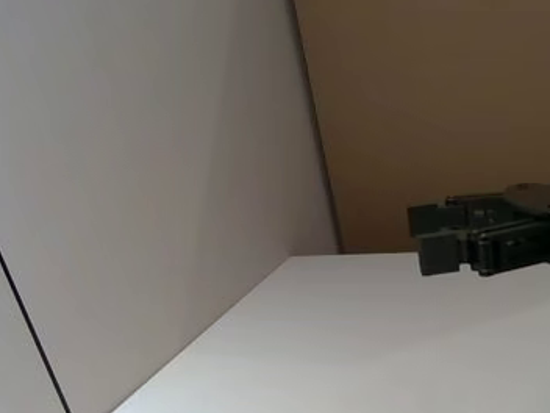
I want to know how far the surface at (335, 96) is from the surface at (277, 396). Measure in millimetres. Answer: About 499 mm.
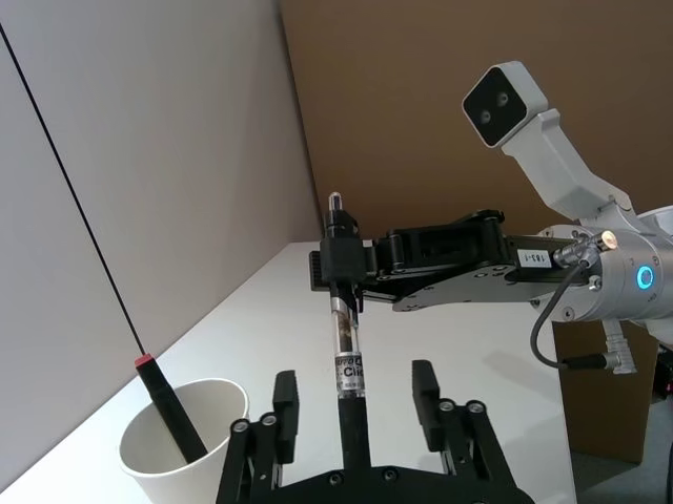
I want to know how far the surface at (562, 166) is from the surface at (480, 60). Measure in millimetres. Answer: About 554 mm.
